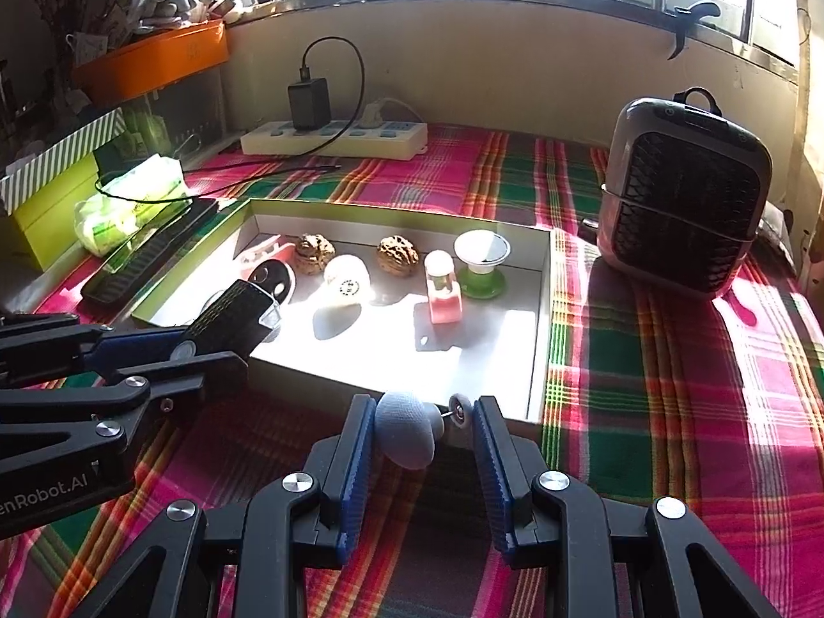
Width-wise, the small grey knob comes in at 2 cm.
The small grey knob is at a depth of 10 cm.
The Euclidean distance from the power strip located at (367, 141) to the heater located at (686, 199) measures 35 cm.
